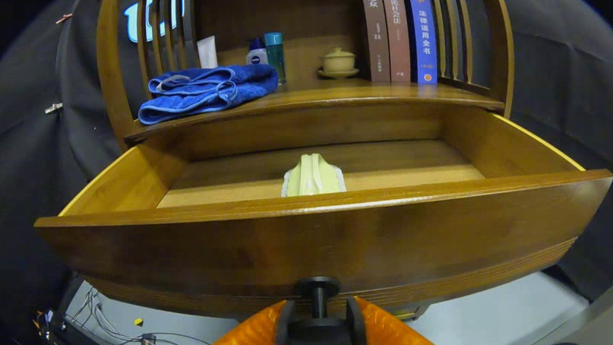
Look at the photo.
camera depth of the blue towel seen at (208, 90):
11.7 inches.
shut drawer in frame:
N.
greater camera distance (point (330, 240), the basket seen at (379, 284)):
No basket in this image.
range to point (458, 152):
14.1 inches.
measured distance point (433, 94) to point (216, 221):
11.9 inches.
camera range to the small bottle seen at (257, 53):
19.2 inches.
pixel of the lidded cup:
(338, 61)
